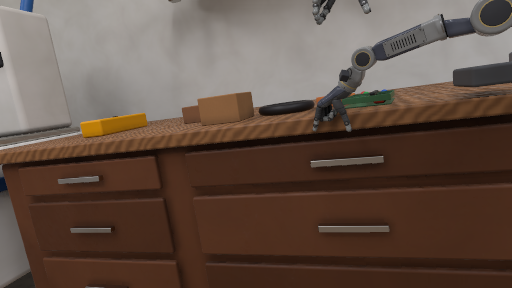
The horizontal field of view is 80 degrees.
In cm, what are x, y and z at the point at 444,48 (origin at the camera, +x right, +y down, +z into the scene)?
(150.8, -76.4, 242.9)

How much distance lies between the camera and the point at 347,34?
2606 mm

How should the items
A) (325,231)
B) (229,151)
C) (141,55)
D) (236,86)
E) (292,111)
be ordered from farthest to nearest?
(141,55) → (236,86) → (292,111) → (229,151) → (325,231)

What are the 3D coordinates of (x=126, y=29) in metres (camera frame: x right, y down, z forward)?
(-1.359, -1.201, 3.186)

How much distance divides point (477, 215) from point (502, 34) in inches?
81.14

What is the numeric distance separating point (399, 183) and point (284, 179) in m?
0.400

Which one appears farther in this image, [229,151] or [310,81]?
[310,81]

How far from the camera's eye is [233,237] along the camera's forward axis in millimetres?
1245

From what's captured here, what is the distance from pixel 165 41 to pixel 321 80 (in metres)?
1.621

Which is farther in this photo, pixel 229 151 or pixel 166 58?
pixel 166 58

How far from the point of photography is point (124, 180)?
1.344m

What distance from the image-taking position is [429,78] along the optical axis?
8.198 ft

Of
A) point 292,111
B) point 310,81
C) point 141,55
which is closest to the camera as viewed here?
point 292,111

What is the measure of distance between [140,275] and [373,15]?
8.269 feet

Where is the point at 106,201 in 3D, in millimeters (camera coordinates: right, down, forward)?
(-691, 266, 1403)

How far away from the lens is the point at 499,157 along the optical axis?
3.045 feet

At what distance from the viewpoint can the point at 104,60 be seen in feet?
10.938

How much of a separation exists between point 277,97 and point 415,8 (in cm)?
133.0

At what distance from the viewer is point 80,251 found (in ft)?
5.078

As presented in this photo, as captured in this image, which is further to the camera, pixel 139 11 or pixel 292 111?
pixel 139 11

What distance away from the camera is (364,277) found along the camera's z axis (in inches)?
44.18

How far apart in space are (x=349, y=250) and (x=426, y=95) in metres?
0.695

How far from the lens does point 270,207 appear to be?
1.173 meters
